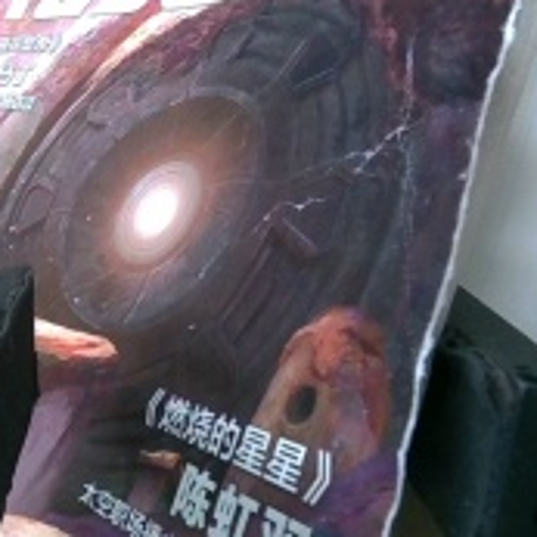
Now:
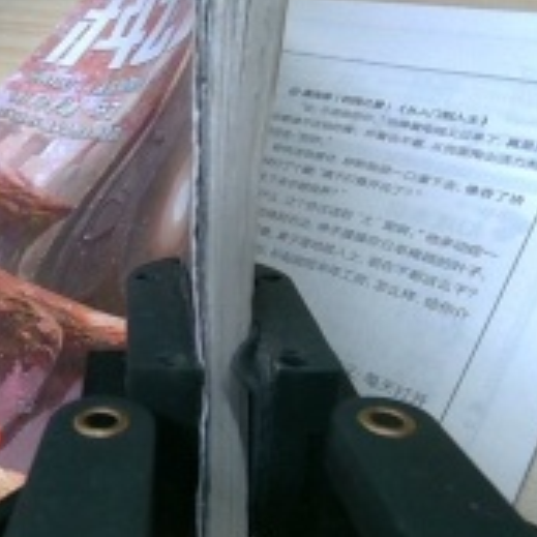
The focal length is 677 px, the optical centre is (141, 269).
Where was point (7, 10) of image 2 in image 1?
out of view
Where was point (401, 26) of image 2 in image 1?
out of view
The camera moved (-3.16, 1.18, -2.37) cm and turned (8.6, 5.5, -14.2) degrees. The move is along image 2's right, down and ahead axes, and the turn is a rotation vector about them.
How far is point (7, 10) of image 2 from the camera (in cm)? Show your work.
In image 1: out of view, so can't triangulate
Depth by eye: about 28.2 cm
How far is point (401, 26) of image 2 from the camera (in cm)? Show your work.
In image 1: out of view, so can't triangulate
Depth by eye: about 19.8 cm
